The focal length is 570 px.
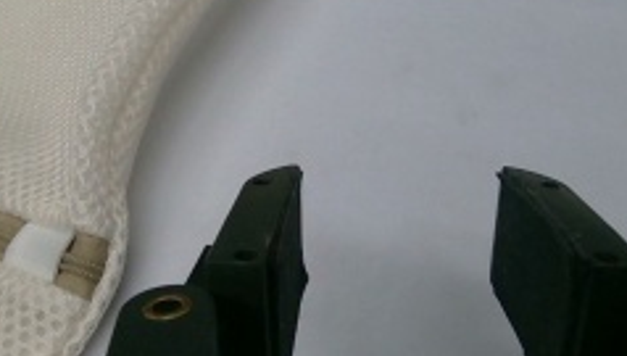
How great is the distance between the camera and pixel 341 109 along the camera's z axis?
0.20 m

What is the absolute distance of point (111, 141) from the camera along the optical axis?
0.19 meters

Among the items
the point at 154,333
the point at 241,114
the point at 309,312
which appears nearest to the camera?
the point at 154,333

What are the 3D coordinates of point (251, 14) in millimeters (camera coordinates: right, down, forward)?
(-25, -67, 237)

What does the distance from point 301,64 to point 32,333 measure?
123 mm

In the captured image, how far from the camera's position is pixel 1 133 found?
21.9cm

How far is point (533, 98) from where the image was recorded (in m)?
0.18

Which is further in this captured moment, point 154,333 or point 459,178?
point 459,178

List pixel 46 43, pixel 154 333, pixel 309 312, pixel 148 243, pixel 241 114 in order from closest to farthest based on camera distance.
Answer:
1. pixel 154 333
2. pixel 309 312
3. pixel 148 243
4. pixel 241 114
5. pixel 46 43

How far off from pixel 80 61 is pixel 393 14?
0.13m

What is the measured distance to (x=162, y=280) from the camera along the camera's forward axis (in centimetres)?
16.6

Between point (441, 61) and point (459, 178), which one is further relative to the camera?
point (441, 61)

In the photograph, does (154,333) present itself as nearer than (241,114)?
Yes

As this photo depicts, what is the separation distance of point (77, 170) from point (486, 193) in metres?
0.13

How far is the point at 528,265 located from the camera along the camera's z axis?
87 millimetres

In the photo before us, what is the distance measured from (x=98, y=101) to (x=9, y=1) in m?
0.12

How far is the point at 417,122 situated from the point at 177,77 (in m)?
0.09

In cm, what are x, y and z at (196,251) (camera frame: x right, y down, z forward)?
(-3.4, 2.2, 17.0)

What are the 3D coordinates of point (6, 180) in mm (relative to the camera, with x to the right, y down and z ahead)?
(-105, 1, 202)

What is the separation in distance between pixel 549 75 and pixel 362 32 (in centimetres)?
7.0

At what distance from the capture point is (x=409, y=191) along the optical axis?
16.9cm

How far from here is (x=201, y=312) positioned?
0.07 meters

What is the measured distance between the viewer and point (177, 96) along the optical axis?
0.21 m
